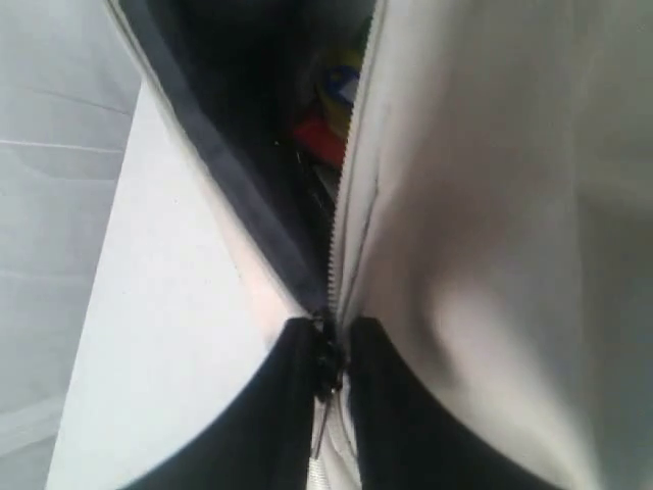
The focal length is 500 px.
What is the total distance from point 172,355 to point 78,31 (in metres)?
0.319

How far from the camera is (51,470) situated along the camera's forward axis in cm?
56.4

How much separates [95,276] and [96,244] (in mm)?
43

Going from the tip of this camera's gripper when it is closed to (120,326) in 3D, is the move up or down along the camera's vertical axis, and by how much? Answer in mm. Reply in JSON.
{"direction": "down", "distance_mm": 73}

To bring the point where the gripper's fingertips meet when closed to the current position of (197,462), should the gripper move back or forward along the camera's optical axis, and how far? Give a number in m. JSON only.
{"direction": "back", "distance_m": 0.055}

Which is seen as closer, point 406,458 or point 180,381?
point 406,458

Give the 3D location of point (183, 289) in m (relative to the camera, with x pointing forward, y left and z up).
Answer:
(0.467, 0.132, -0.062)

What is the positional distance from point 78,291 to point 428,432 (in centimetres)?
56.6

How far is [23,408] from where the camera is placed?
562 mm

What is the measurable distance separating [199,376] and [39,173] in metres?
0.249

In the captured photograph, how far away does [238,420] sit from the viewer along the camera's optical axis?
76 millimetres

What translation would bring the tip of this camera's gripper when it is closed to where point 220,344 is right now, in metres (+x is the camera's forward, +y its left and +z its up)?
(0.323, 0.093, -0.076)

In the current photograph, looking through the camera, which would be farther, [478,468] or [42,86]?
[42,86]

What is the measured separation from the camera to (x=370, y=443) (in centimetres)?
8.6

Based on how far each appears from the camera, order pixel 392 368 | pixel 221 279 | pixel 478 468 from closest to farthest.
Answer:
pixel 478 468
pixel 392 368
pixel 221 279

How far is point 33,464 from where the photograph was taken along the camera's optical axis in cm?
59.9

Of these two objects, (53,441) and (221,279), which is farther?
(53,441)

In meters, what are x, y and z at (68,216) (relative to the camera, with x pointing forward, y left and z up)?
(0.525, 0.265, 0.006)

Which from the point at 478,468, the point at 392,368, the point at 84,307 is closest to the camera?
the point at 478,468

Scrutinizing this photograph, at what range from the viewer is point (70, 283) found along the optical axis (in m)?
0.549

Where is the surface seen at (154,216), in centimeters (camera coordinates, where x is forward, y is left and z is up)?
(48.8, 16.5, 0.5)

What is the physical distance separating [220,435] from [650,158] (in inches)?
8.61

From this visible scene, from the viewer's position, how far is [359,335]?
10.7 centimetres

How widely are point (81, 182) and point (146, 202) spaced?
8.6 cm

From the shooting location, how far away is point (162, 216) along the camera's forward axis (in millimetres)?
482

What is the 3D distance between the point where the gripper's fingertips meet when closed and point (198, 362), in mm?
368

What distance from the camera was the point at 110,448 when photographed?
51.3 cm
